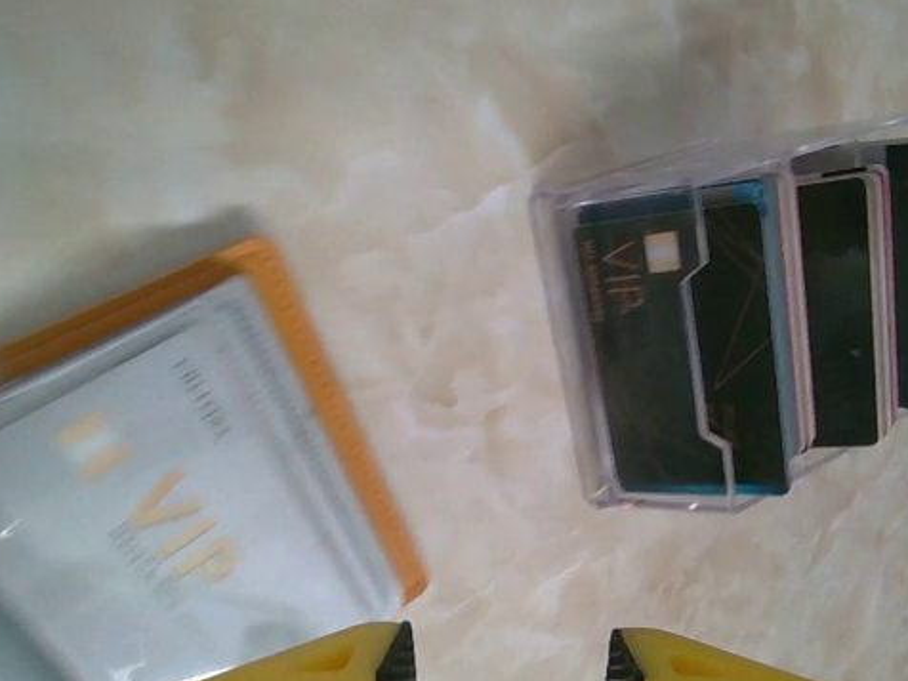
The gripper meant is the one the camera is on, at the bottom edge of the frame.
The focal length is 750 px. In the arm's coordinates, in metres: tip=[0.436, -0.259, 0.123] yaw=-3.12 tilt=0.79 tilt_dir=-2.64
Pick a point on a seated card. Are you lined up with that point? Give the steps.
Seated card: pixel (119, 533)
Spot straight below the gripper: (239, 511)
Gap right in the image ≈ -0.022 m
Gap up in the image ≈ -0.001 m
Image right, in the arm's axes = (cos(yaw), sin(yaw)) = (cos(-3.12), sin(-3.12)) = (-1.000, -0.022)
Image up, in the arm's axes = (-sin(yaw), cos(yaw)) = (0.022, -1.000)
Move = gap right * image right + gap up * image up = -0.022 * (-1.000, -0.022) + (-0.001) * (0.022, -1.000) = (0.022, 0.001) m
New position = tip + move = (0.436, -0.259) + (0.022, 0.001) = (0.458, -0.258) m
Length of the move = sqrt(0.022^2 + 0.001^2) = 0.022 m
Lined up (within 0.02 m)? 0.022 >= 0.02, so no
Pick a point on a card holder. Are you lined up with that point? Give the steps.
Card holder: pixel (319, 430)
Spot straight below the gripper: (239, 511)
Gap right in the image ≈ 0.022 m
Gap up in the image ≈ 0.015 m
Image right, in the arm's axes = (cos(yaw), sin(yaw)) = (cos(-3.12), sin(-3.12)) = (-1.000, -0.022)
Image up, in the arm's axes = (-sin(yaw), cos(yaw)) = (0.022, -1.000)
Move = gap right * image right + gap up * image up = 0.022 * (-1.000, -0.022) + 0.015 * (0.022, -1.000) = (-0.022, -0.015) m
New position = tip + move = (0.436, -0.259) + (-0.022, -0.015) = (0.414, -0.274) m
Length of the move = sqrt((-0.022)^2 + (-0.015)^2) = 0.027 m
Lined up (within 0.02 m)? 0.027 >= 0.02, so no
